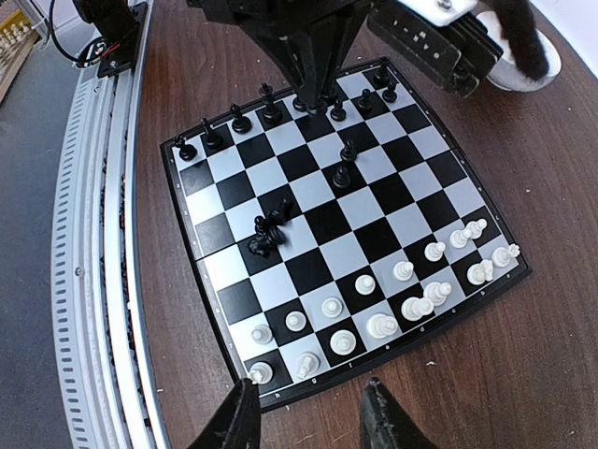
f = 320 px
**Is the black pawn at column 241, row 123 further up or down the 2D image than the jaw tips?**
Up

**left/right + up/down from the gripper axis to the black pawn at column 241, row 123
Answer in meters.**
Left by 0.065 m / up by 0.055 m

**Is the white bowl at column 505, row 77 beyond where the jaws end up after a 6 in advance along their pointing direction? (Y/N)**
Y

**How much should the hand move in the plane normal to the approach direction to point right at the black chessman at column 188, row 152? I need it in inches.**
Left by 4.7 in / up by 1.2 in

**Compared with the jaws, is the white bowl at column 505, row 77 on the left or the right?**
Right

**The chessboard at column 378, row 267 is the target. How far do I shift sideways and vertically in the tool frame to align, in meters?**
Right by 0.059 m / down by 0.048 m

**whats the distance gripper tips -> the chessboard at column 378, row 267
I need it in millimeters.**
Roughly 173 mm

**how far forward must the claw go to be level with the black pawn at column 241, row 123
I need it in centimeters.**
Roughly 25.4 cm

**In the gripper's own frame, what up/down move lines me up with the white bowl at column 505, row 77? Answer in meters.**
Up by 0.124 m

